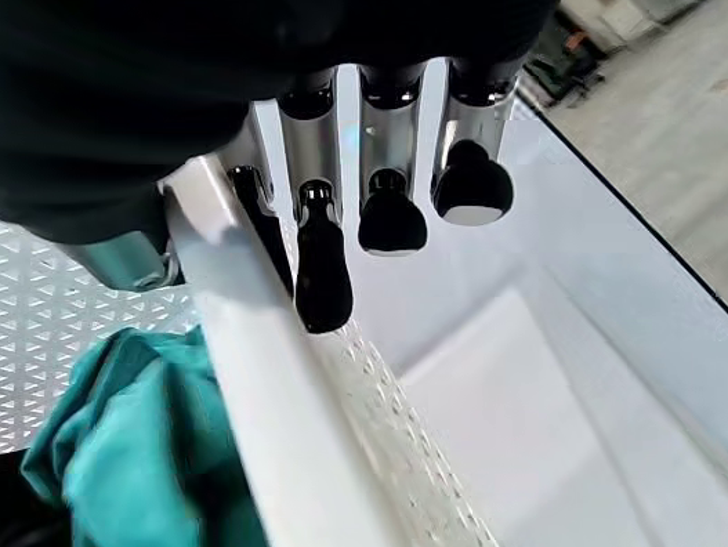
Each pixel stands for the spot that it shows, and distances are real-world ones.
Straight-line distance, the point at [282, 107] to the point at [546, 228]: 0.450 metres.
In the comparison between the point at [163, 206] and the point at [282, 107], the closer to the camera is the point at [163, 206].
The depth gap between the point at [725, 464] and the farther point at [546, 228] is 0.297 metres.
